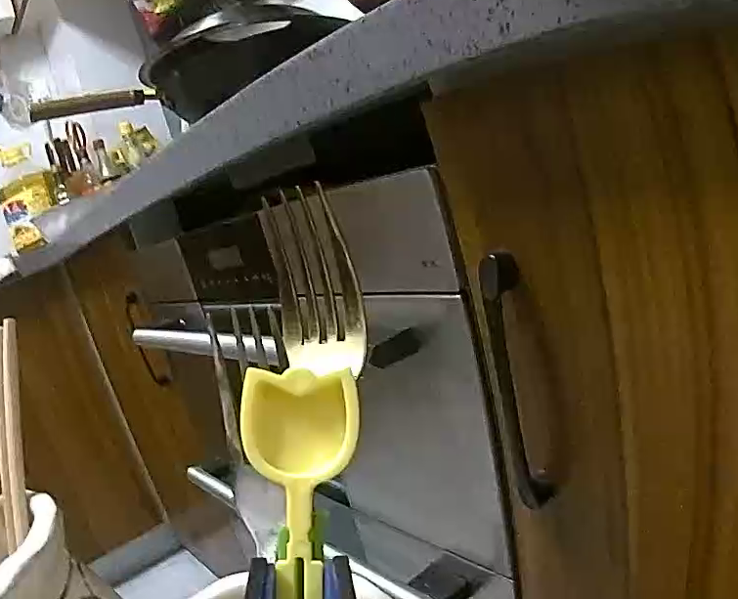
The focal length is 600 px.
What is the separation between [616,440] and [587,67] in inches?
7.26

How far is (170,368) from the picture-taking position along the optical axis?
2.730 feet

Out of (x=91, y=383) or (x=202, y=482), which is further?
(x=91, y=383)

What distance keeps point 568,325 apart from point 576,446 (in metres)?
0.07

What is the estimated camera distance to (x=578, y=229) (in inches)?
10.83

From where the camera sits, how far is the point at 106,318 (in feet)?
3.91

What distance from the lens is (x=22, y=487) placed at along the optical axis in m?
0.15

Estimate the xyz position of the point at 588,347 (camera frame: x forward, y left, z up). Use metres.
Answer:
(0.291, -0.112, -0.020)

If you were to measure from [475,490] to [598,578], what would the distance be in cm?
10.9

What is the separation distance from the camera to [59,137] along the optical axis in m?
1.49

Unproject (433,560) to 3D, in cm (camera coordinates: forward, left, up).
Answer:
(46.6, -5.8, -21.4)

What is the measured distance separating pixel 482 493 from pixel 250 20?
729 millimetres

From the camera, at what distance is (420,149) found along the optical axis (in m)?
0.37

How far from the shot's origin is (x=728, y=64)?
19.1cm

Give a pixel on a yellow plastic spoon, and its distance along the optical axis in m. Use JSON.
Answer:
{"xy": [298, 428], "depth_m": 0.144}

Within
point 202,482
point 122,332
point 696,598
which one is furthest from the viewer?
point 122,332

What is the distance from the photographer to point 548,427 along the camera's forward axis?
32.9 cm

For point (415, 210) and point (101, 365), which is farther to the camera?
point (101, 365)
